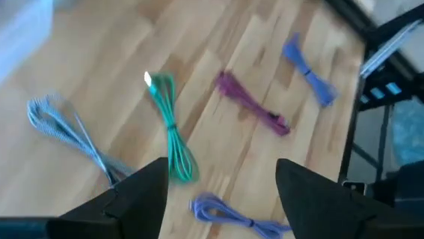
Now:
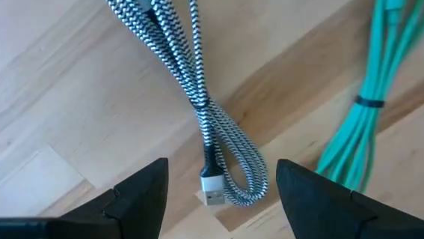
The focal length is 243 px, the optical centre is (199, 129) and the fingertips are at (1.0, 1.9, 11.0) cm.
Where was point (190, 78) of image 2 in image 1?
[86, 143]
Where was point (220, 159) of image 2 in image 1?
[116, 176]
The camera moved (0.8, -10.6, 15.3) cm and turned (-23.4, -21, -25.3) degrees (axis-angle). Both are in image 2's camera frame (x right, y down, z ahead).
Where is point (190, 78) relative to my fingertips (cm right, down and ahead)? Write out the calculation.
Same point in image 1: (86, 143)
Lens distortion: small
Without the rotation = (86, 143) rotated by (23.4, 21, 25.3) degrees = (202, 14)
Shift in y = 14 - 78 = -64 px
Pixels from centre = 14 - 129 = -115 px
Depth = (focal length * move down - pixels from centre * move ahead) / shift = (243 * (-10.6) - (-115) * 15.3) / (-64) = (-2575.8 - (-1759.5)) / (-64) = -816.3 / (-64) = 12.8 cm
Right of the camera = (x - centre x) * depth / focal length = (190 - 199) * 12.8 / 243 = -0.5 cm
Down from the camera = (y - centre y) * depth / focal length = (78 - 129) * 12.8 / 243 = -2.7 cm
Offset = (right, down, depth) - fingertips = (-0.5, -2.7, 12.8) - (1.0, 1.9, 11.0) = (-1.5, -4.6, 1.8) cm
If I closed now, would that point be between the fingertips? no
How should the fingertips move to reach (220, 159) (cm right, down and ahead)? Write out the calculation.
Same point in image 1: (116, 176)
Lens distortion: small
Without the rotation = (116, 176) rotated by (23.4, 21, 25.3) degrees = (216, 58)
Shift in y = 58 - 159 = -101 px
Pixels from centre = 58 - 129 = -71 px
Depth = (focal length * move down - pixels from centre * move ahead) / shift = (243 * (-10.6) - (-71) * 15.3) / (-101) = (-2575.8 - (-1086.3)) / (-101) = -1489.5 / (-101) = 14.7 cm
Right of the camera = (x - centre x) * depth / focal length = (220 - 199) * 14.7 / 243 = 1.3 cm
Down from the camera = (y - centre y) * depth / focal length = (159 - 129) * 14.7 / 243 = 1.8 cm
Offset = (right, down, depth) - fingertips = (1.3, 1.8, 14.7) - (1.0, 1.9, 11.0) = (0.3, -0.1, 3.7) cm
If I closed now, would that point be between the fingertips? no
